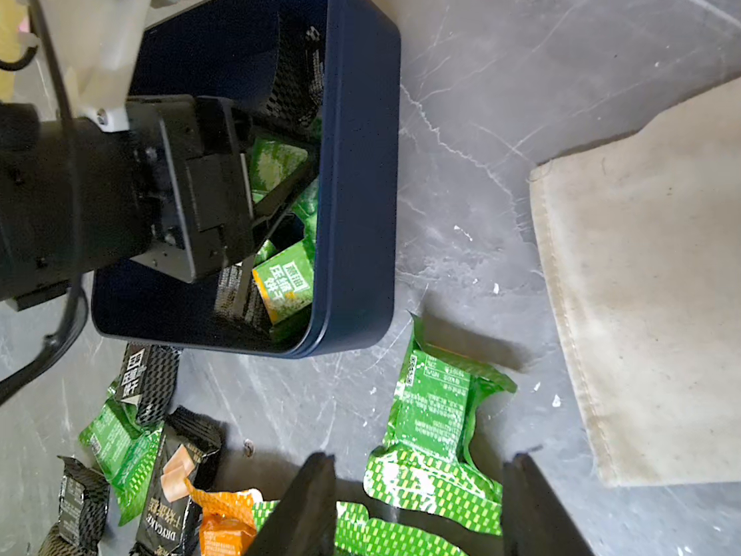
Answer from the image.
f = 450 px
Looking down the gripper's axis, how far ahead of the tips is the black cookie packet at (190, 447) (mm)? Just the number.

133

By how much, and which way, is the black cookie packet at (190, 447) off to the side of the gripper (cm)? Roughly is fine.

left by 14

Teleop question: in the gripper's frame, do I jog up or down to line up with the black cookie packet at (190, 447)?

down

